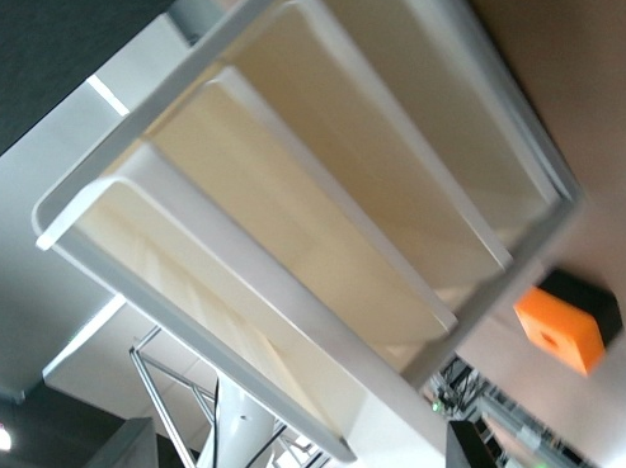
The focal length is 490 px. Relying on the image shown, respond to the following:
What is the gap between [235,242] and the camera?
150 mm

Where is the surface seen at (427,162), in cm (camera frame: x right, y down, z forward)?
(8.0, -5.0, 34.5)

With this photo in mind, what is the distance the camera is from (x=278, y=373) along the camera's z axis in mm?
403

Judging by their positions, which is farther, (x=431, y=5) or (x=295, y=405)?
(x=295, y=405)

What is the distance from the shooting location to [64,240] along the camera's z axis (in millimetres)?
276

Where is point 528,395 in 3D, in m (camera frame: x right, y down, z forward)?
(0.491, 0.367, 1.079)

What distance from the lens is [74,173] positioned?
0.896 ft

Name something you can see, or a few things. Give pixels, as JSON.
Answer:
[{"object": "drawer", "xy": [177, 280]}]

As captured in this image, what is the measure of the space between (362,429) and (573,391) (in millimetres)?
621

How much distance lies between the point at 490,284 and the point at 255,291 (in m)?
0.29

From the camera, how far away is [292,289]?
0.522ft

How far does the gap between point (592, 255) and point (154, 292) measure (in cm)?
38.9

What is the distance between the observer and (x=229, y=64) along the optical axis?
0.991 feet

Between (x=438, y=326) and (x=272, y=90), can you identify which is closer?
(x=272, y=90)

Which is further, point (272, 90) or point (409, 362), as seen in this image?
point (409, 362)

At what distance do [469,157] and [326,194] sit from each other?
144 millimetres

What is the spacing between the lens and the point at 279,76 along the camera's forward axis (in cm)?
32.9

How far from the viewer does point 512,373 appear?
41.85 inches
